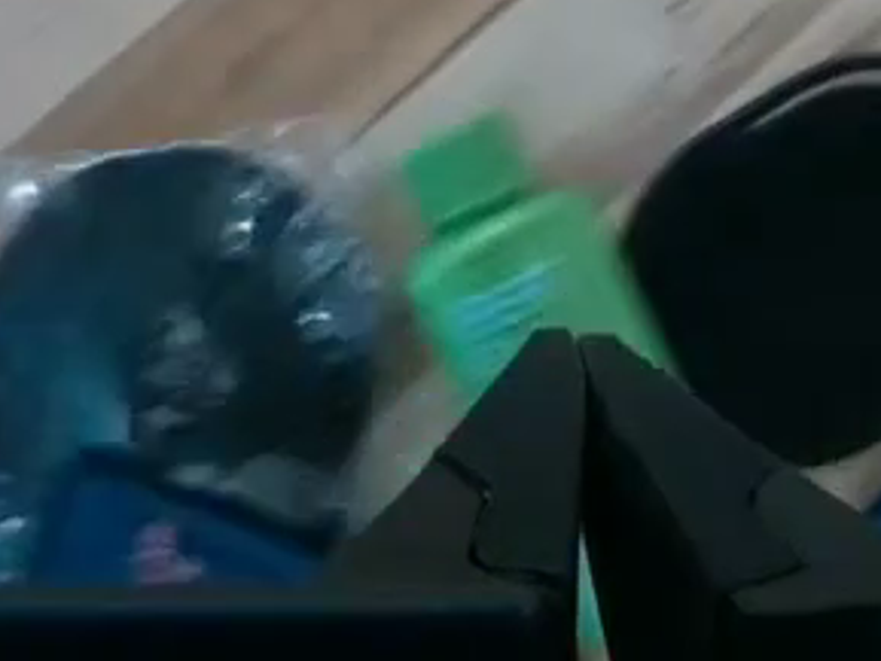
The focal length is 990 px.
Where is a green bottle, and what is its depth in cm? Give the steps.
Location: (513, 272)
Opposite edges: (418, 313), (609, 226)
Apparent size = sqrt((609 - 418)^2 + (313 - 226)^2) = 210 px
Actual size: about 3.9 cm
Distance = focal length * actual size / apparent size = 990 * 3.9 / 210 = 18.4 cm
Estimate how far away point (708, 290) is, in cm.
20.2
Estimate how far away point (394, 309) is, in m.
0.20
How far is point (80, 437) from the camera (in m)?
0.18
